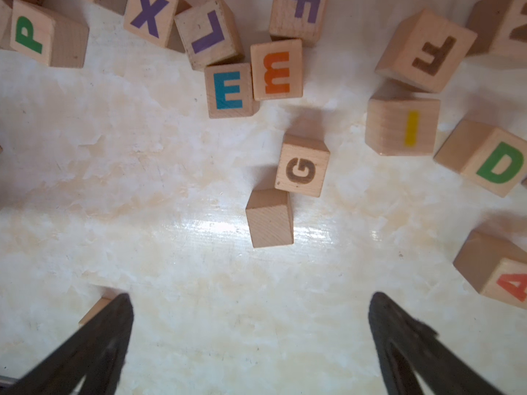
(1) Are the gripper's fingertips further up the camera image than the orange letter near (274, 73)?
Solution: no
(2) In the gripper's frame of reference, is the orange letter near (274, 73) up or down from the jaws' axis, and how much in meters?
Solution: 0.071 up
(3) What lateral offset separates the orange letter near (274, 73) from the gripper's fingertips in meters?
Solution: 0.015 to the right
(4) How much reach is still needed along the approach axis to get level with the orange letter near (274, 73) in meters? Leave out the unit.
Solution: 0.089
